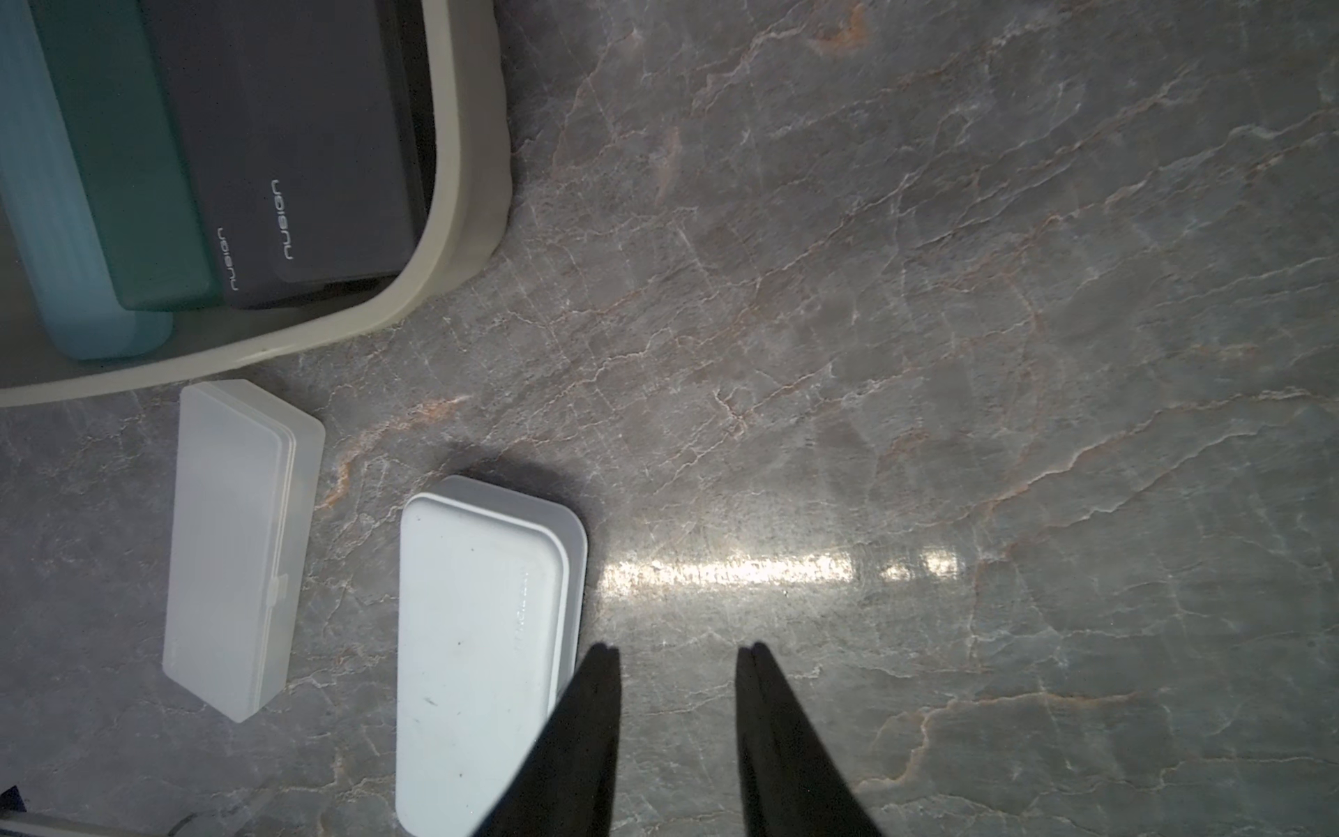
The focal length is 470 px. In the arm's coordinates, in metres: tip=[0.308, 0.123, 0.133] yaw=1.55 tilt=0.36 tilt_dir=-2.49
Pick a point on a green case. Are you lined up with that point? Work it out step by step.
Green case: pixel (123, 181)
Going straight down, the gripper lands at: (737, 478)
Gap right in the picture ≈ -0.287 m
Gap up in the picture ≈ 0.124 m
Picture right, in the arm's axes = (cos(yaw), sin(yaw)) = (cos(1.55), sin(1.55)) = (0.021, 1.000)
Picture up, in the arm's axes = (-sin(yaw), cos(yaw)) = (-1.000, 0.021)
Move = gap right × picture right + gap up × picture up = -0.287 × (0.021, 1.000) + 0.124 × (-1.000, 0.021) = (-0.130, -0.284) m
Target = tip + move = (0.308, 0.123) + (-0.130, -0.284) = (0.178, -0.161) m
Length of the move = √((-0.130)² + (-0.284)²) = 0.312 m
Lined up (within 0.02 m)? 0.312 ≥ 0.02, so no
